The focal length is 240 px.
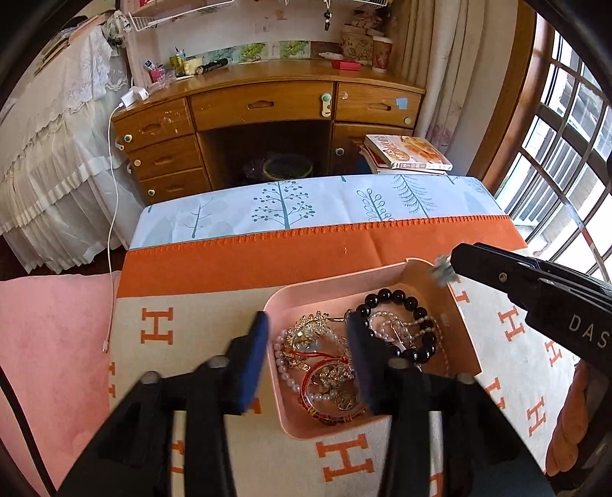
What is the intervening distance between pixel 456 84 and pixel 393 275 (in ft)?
2.785

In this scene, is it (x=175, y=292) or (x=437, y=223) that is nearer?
(x=175, y=292)

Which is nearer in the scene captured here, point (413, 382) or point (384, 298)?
point (413, 382)

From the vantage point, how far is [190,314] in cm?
23.0

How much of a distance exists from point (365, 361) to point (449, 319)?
0.163 meters

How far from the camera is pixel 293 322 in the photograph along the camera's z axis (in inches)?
8.90

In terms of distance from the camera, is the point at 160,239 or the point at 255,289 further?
the point at 160,239

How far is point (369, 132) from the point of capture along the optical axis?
0.775 metres

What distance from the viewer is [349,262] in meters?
0.268

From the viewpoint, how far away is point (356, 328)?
0.103 m

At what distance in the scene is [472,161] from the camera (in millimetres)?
652

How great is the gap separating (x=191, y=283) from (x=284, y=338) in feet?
0.419

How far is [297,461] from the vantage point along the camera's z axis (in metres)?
0.152

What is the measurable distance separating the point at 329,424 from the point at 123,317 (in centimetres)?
26.1

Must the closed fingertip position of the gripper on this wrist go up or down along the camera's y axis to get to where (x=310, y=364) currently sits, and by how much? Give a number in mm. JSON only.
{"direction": "down", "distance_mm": 58}

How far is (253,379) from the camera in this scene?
0.082m

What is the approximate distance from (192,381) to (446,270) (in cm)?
14.6

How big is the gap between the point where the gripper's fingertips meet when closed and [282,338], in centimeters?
9.3

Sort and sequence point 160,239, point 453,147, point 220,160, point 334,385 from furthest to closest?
1. point 220,160
2. point 453,147
3. point 160,239
4. point 334,385

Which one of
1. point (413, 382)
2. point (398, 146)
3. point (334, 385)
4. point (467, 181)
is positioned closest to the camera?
point (413, 382)

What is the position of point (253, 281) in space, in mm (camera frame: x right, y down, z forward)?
(-57, 25, 254)

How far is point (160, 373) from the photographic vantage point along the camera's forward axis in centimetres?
19.1

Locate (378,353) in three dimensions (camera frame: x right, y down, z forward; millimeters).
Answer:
(29, 38, 86)

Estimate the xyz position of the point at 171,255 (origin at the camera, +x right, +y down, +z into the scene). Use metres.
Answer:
(-0.174, -0.005, 0.272)

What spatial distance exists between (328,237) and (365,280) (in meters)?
0.087

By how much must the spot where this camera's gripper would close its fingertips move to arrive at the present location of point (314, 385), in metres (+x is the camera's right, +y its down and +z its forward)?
(0.009, 0.074, 0.053)

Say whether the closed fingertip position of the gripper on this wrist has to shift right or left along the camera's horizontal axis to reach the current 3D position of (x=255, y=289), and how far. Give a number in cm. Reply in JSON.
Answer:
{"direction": "left", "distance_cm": 5.3}
